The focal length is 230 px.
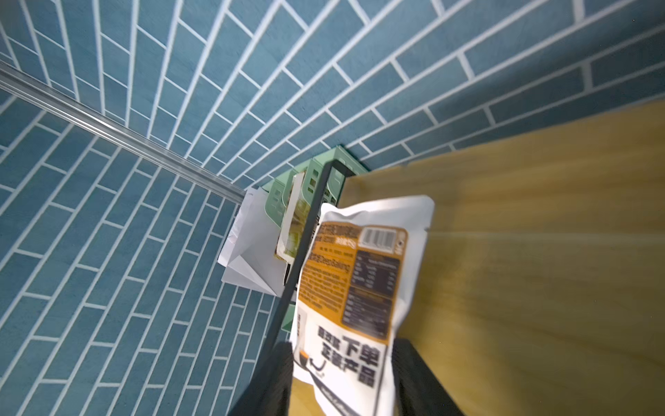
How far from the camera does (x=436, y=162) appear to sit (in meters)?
0.158

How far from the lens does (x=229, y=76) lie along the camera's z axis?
361 millimetres

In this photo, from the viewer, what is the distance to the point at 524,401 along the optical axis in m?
0.086

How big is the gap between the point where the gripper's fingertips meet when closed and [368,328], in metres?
0.032

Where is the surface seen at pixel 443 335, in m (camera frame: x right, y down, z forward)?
(0.052, 0.054, 0.114)

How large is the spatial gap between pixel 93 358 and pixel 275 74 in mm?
625

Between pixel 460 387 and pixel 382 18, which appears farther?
pixel 382 18

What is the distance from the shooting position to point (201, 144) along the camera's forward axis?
53.9 centimetres

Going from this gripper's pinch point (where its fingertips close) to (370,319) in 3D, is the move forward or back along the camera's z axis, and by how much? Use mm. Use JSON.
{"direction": "forward", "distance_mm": 28}

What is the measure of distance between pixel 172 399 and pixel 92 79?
2.107 ft

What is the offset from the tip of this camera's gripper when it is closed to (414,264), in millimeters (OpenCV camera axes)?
(39, -28, 24)

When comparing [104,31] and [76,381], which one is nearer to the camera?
[104,31]

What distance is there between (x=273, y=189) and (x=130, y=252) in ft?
1.146

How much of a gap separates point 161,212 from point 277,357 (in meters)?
0.656

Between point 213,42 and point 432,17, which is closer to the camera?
point 432,17

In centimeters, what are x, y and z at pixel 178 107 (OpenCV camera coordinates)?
(-30.0, -19.2, 44.4)

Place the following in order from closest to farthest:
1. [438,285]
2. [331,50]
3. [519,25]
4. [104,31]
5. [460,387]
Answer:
1. [460,387]
2. [438,285]
3. [519,25]
4. [331,50]
5. [104,31]

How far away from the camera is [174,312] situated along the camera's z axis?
571 millimetres

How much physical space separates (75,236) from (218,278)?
298 mm

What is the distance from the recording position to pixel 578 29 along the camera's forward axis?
222 mm

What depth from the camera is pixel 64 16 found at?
327mm

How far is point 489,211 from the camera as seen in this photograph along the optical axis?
121 millimetres

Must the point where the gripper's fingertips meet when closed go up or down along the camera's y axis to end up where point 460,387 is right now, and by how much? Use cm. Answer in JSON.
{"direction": "down", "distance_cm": 1.9}

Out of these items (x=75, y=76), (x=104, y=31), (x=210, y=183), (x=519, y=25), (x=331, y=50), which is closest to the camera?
(x=519, y=25)

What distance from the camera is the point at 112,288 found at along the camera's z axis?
19.90 inches

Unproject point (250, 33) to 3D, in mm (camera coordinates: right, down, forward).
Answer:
(-109, -217, 298)

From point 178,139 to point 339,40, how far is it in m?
0.448
